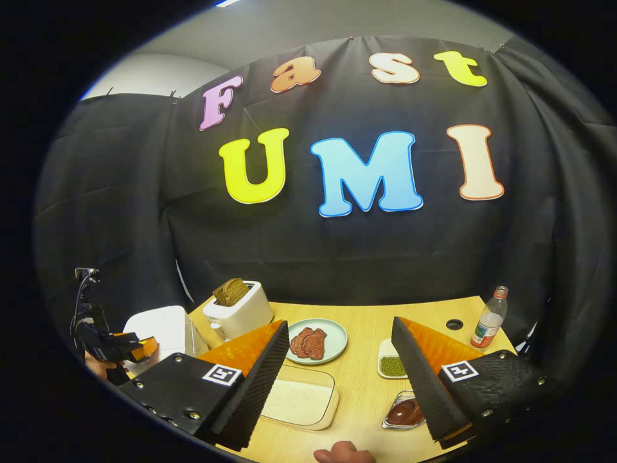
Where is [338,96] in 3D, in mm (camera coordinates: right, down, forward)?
(98, -634, 680)

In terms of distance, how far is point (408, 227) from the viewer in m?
0.68

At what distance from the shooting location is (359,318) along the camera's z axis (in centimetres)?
68.6

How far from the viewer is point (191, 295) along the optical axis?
1118mm

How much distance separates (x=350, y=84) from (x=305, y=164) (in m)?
0.46

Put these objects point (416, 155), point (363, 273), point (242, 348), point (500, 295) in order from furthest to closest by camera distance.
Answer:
point (363, 273)
point (416, 155)
point (500, 295)
point (242, 348)

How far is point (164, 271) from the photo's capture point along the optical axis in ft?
3.20

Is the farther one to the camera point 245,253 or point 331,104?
point 245,253

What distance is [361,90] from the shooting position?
64.8 centimetres

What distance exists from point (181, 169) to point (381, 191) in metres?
1.03

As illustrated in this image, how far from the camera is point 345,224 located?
753 millimetres

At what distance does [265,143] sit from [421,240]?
75.9 cm

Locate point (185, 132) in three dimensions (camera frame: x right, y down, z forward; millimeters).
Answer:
(-731, -638, 910)

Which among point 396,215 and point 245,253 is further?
point 245,253

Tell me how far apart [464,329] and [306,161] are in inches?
35.17

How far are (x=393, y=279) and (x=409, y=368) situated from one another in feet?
2.33

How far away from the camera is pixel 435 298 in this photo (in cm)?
68.8

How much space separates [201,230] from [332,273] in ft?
2.28

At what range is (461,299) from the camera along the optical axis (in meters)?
0.62

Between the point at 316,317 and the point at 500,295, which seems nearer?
the point at 500,295

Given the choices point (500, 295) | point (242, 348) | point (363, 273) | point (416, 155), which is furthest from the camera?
point (363, 273)

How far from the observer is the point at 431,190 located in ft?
2.07

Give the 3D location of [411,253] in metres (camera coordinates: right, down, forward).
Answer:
(0.377, 0.092, 0.691)
